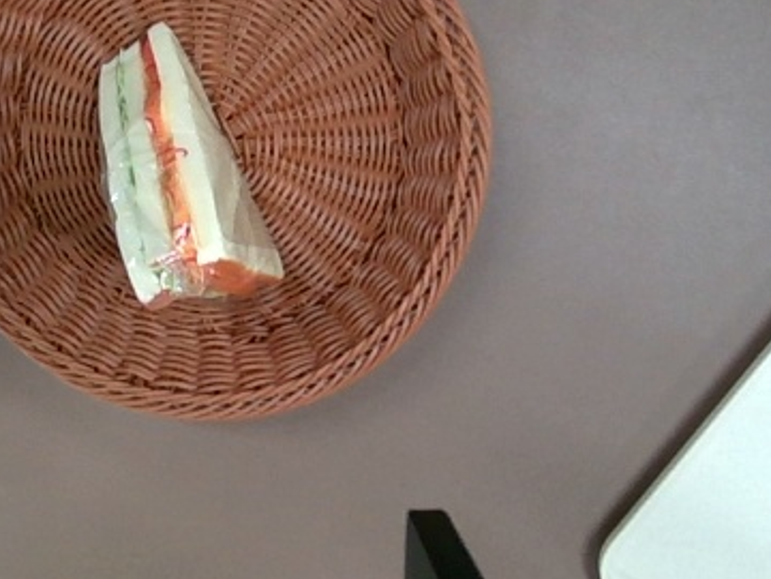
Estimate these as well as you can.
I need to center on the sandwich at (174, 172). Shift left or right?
left
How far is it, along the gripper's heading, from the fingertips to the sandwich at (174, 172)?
around 0.231 meters
